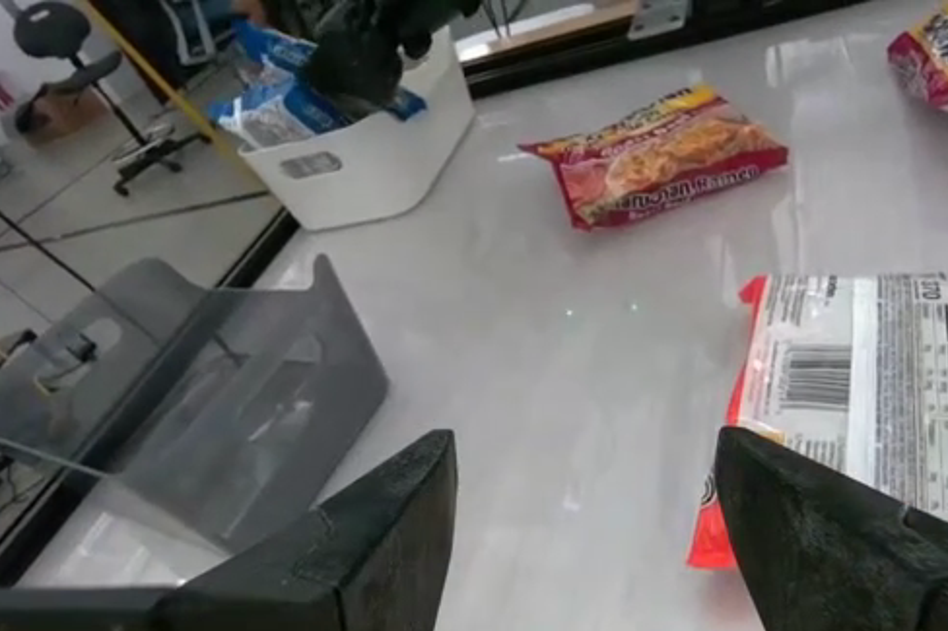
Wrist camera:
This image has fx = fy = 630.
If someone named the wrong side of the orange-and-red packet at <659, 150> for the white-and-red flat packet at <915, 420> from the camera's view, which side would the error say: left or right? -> left
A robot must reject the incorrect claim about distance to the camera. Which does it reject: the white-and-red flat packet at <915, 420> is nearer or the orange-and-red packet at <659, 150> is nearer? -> the orange-and-red packet is nearer
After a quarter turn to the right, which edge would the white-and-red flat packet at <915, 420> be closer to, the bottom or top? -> bottom
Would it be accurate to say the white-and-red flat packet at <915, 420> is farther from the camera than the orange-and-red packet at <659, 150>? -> no
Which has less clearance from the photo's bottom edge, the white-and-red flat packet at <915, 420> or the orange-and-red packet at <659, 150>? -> the white-and-red flat packet
